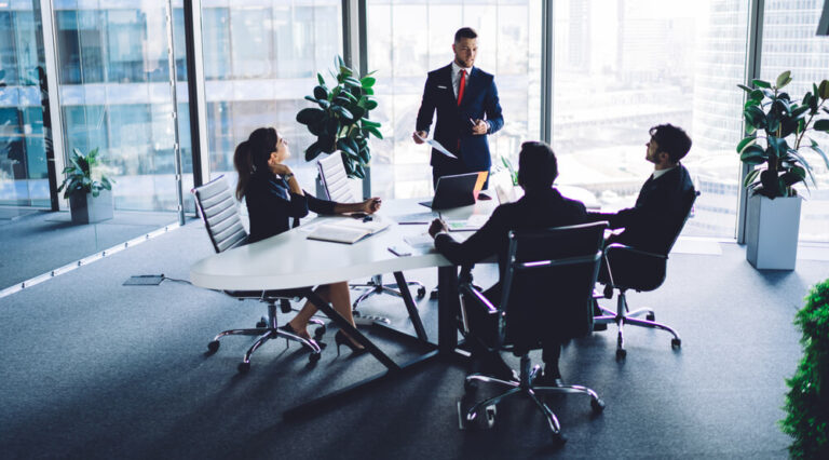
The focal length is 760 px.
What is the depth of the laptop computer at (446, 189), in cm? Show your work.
Opposite edges: (420, 203), (476, 198)
Actual size: about 32.4 cm
Apparent size = sqrt((476 - 420)^2 + (203 - 198)^2) = 56 px
Depth = focal length * actual size / apparent size = 760 * 32.4 / 56 = 439.7 cm
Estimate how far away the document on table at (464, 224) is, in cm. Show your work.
Opposite edges: (445, 223), (489, 216)
Actual size: about 23.9 cm
Apparent size = sqrt((489 - 445)^2 + (223 - 216)^2) = 45 px
Depth = focal length * actual size / apparent size = 760 * 23.9 / 45 = 403.6 cm
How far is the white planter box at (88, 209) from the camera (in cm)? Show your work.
Opposite edges: (69, 207), (114, 207)
Actual size: about 38.5 cm
Apparent size = 114 - 69 = 45 px
Depth = focal length * actual size / apparent size = 760 * 38.5 / 45 = 650.2 cm
